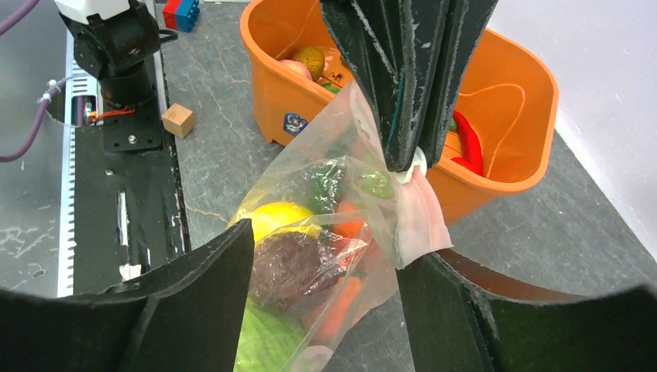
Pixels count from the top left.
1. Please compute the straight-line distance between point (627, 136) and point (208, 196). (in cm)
~70.6 cm
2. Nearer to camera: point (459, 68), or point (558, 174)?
Point (459, 68)
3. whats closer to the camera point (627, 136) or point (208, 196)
Point (208, 196)
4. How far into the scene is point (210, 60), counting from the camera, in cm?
~55.7 cm
